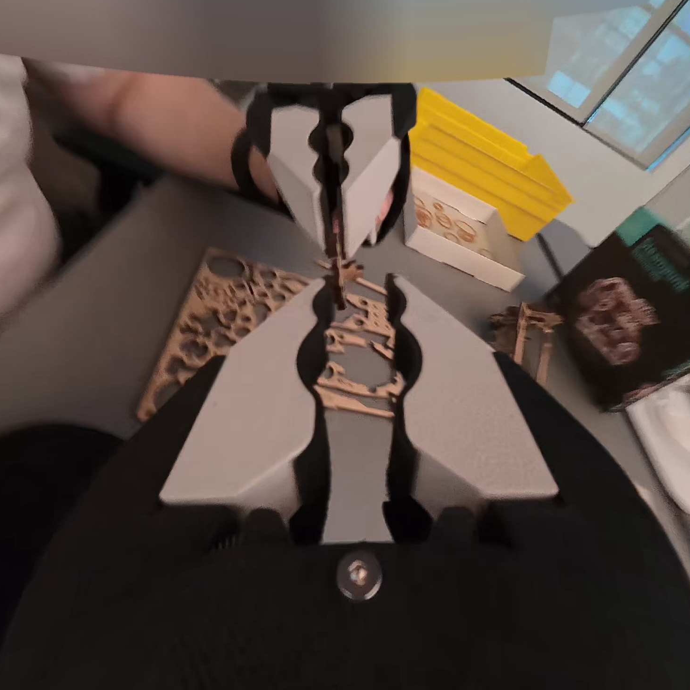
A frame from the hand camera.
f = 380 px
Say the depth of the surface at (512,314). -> 411 millimetres.
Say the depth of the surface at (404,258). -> 459 millimetres.
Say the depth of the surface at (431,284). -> 449 millimetres.
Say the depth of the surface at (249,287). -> 324 millimetres.
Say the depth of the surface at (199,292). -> 297 millimetres.
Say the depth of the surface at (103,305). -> 263 millimetres.
